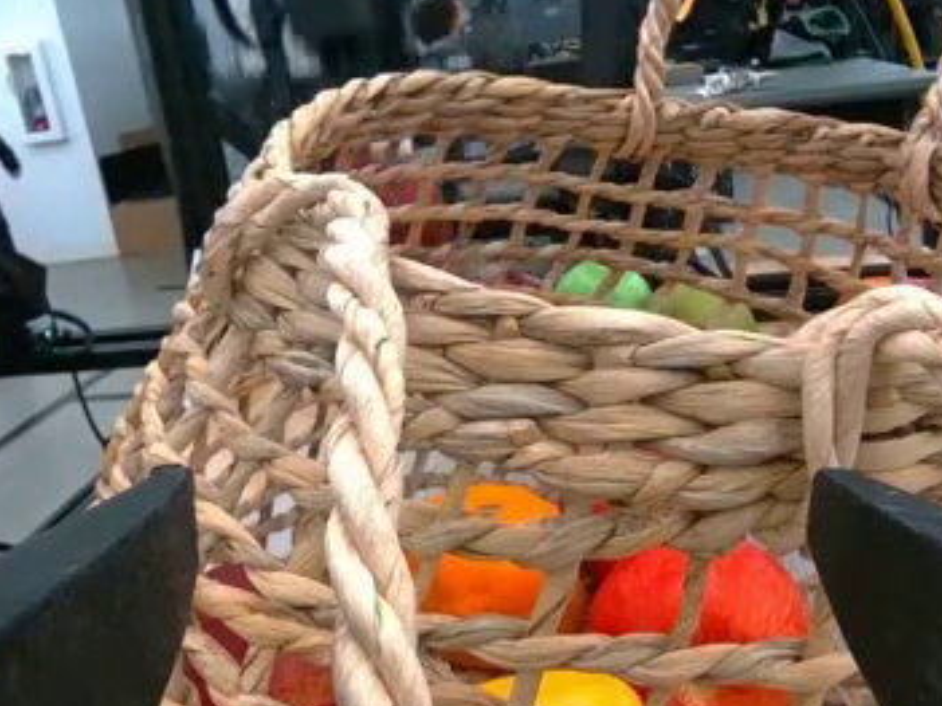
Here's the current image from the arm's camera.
Query: Verify: TCP axis passes within 9 millimeters of the basket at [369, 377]. Answer in JSON.
Result: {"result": false}
Query: fingertips to the basket, forward component along the gripper's axis only, in mm? Answer in JSON.
Result: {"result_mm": 20}
